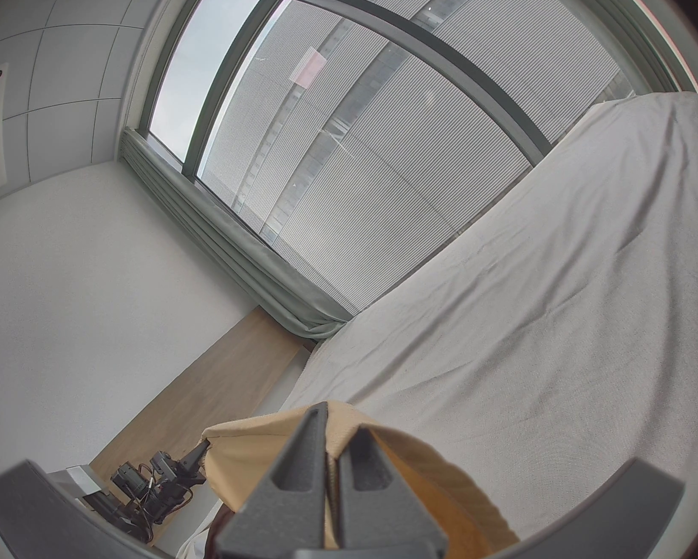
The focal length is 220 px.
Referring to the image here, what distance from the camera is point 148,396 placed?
67.2 cm

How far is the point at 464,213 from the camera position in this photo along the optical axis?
0.98 meters

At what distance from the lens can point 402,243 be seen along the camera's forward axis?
1141mm

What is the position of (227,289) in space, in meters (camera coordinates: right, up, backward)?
(-0.796, -0.064, -1.323)

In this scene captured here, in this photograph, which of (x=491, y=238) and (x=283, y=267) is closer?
(x=491, y=238)

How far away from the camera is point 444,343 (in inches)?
17.89

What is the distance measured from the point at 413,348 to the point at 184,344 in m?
1.12

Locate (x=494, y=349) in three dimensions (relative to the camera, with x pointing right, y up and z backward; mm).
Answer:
(248, -114, -325)

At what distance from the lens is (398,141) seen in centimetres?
94.7

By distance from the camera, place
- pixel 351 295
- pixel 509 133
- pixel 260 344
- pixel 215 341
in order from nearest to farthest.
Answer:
1. pixel 509 133
2. pixel 215 341
3. pixel 260 344
4. pixel 351 295

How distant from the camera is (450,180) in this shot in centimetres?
94.8

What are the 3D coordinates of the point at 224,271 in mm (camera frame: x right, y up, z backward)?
(-857, 60, -1375)

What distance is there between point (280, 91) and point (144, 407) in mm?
1730

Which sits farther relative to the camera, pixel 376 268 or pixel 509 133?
pixel 376 268

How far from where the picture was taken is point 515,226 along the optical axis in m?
0.55

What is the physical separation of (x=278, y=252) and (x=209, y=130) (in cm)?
102.6

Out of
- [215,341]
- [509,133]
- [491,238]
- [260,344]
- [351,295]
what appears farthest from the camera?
[351,295]

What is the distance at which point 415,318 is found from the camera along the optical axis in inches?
26.06

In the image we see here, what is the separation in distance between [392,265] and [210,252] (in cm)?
116.1

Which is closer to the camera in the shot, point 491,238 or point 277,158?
point 491,238

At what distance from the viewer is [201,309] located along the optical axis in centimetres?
112.8

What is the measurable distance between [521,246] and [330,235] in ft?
3.18

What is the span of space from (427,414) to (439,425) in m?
0.04
